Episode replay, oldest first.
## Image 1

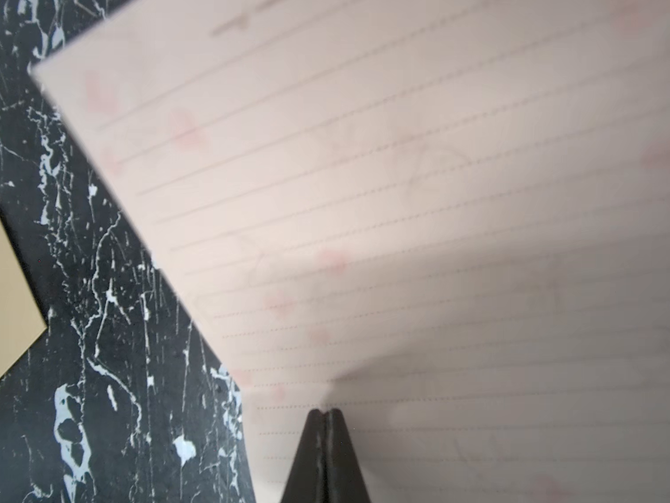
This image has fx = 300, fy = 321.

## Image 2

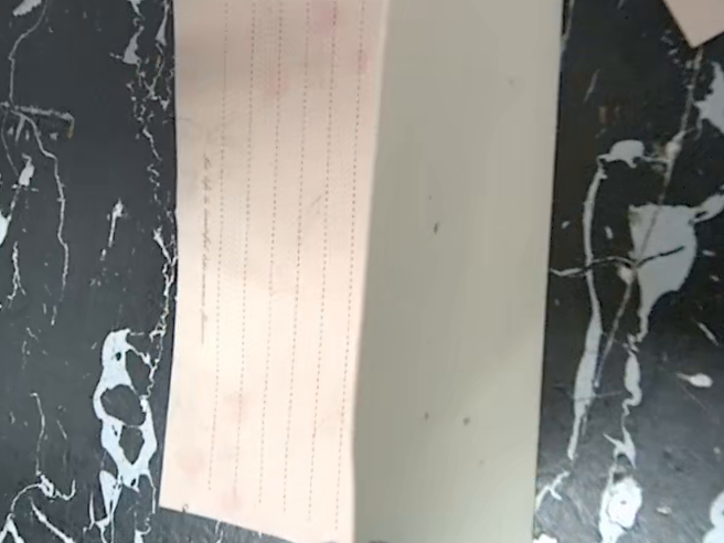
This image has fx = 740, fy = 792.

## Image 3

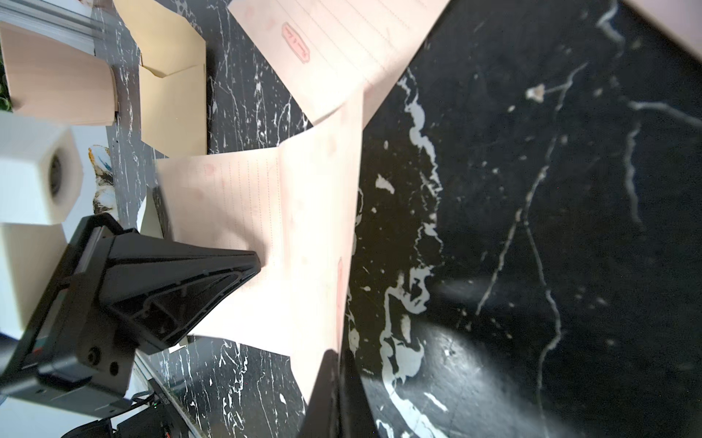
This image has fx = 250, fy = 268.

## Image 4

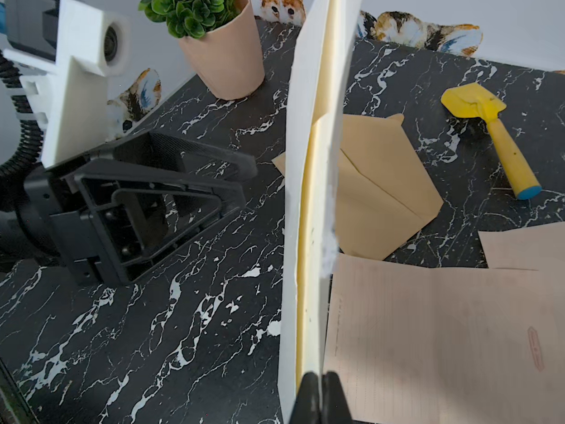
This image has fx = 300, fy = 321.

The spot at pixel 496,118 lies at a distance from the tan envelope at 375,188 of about 174 millimeters.
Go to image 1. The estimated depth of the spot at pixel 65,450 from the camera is 142 millimeters.
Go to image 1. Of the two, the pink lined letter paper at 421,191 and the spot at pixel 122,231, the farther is the spot at pixel 122,231.
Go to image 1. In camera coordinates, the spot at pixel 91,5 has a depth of 134 millimeters.
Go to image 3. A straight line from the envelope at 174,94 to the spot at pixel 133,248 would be 201 millimeters long.
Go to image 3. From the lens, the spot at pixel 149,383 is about 493 millimeters away.
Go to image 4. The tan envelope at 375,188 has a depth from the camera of 382 millimeters.
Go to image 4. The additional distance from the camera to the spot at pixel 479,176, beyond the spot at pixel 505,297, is 79 millimeters.
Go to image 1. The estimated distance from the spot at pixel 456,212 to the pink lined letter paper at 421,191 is 11 millimeters.
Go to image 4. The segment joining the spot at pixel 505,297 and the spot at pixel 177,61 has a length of 728 millimeters.
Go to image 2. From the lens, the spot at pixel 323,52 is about 189 millimeters away.
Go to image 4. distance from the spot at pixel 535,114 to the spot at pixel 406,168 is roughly 196 millimeters
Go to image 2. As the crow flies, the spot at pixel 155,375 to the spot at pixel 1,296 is 68 millimeters.
